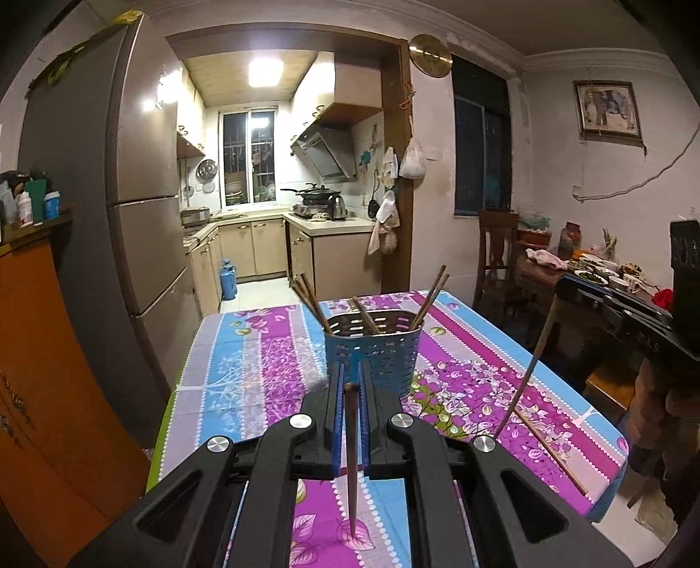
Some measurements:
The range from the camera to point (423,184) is 154.0 cm.
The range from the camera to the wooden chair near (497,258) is 192.1 cm.
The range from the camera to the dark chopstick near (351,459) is 12.4 cm.
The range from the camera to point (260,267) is 308.9 cm.
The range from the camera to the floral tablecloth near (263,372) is 50.5 cm.
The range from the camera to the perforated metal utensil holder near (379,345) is 38.0 cm.
